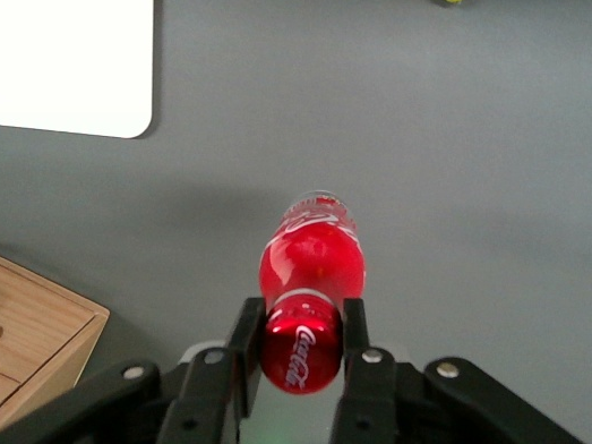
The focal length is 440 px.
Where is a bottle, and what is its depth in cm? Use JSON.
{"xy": [311, 263], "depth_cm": 17.1}
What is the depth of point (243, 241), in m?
0.607
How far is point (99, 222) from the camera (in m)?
0.602
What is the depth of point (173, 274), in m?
0.618
